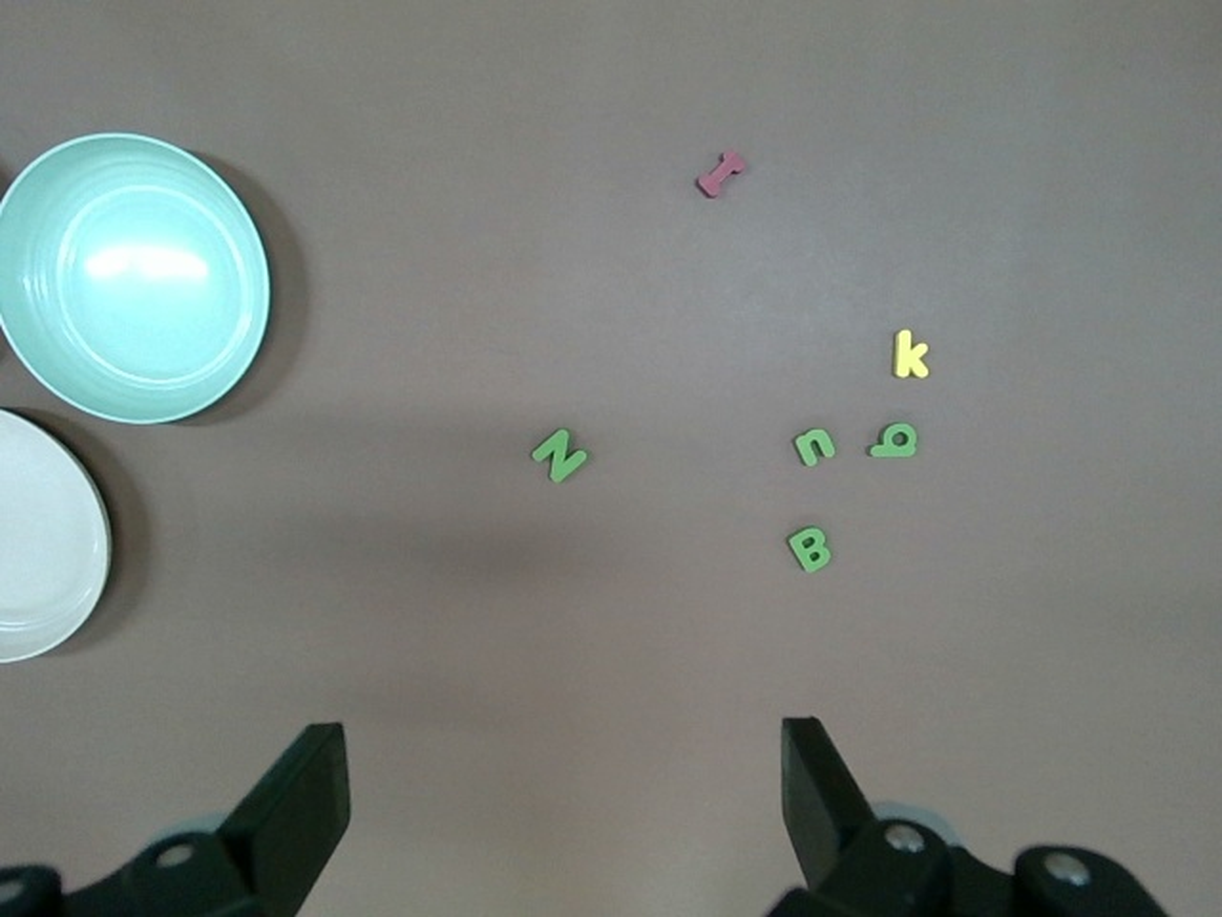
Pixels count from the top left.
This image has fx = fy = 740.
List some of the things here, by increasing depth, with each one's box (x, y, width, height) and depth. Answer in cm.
1. yellow letter: [894, 329, 36, 49], 52.4 cm
2. turquoise plate: [0, 134, 269, 290], 53.2 cm
3. green letter: [869, 422, 47, 35], 53.9 cm
4. green letter: [794, 428, 40, 38], 54.0 cm
5. green letter: [533, 428, 55, 55], 54.4 cm
6. green letter: [789, 527, 42, 46], 54.8 cm
7. white plate: [0, 411, 111, 252], 56.1 cm

